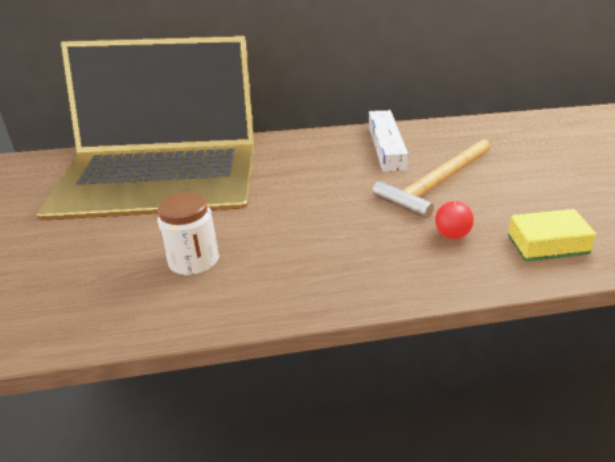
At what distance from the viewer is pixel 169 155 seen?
112.3 cm

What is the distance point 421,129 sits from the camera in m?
1.197

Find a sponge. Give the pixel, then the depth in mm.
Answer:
(550,234), 795 mm

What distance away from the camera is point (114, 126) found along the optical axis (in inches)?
44.91

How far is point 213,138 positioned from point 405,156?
381mm

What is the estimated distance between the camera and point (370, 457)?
135.4 centimetres

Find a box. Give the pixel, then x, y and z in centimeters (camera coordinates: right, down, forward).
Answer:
(388, 142), at (15.4, -16.9, 107.2)

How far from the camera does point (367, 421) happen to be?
1436 mm

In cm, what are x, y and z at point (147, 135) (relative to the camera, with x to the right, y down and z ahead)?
(-30.6, -18.5, 114.4)

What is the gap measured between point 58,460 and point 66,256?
765 millimetres

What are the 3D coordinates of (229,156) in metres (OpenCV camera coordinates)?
(-0.145, -0.141, 1.105)

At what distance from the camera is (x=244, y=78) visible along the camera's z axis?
112.0cm

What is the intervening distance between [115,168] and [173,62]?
0.228m

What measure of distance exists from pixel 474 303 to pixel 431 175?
306 millimetres

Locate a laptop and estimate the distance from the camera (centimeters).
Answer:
(155, 126), 114.0 centimeters

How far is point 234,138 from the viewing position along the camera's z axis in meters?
1.145

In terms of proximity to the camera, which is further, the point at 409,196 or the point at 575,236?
the point at 409,196

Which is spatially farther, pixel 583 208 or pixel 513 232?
pixel 583 208

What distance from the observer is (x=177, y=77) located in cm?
112.0

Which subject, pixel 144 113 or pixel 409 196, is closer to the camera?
pixel 409 196

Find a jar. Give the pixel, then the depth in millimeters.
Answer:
(188, 233), 790 millimeters
